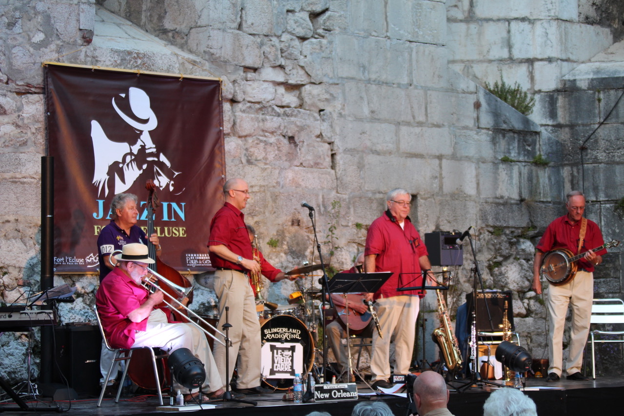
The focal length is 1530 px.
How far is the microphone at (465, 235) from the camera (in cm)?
1451.6
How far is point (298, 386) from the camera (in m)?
12.266
